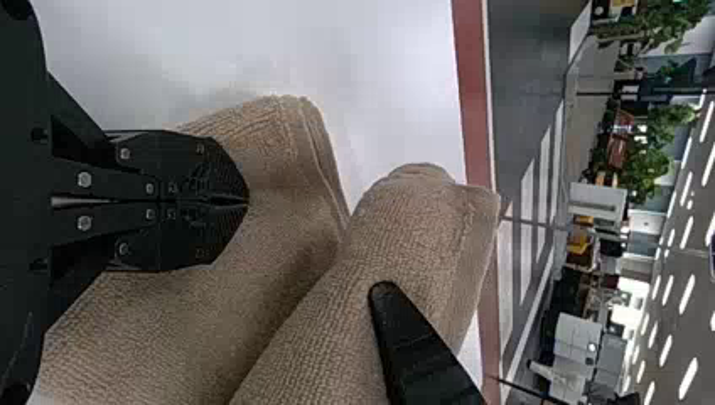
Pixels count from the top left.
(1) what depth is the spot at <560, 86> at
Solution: Looking through the camera, the spot at <560, 86> is about 418.6 centimeters away.
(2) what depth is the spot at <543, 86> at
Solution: Looking through the camera, the spot at <543, 86> is about 363.2 centimeters away.
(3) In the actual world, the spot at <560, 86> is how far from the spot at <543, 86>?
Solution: The 3D distance between the spot at <560, 86> and the spot at <543, 86> comes to 75.5 centimeters.
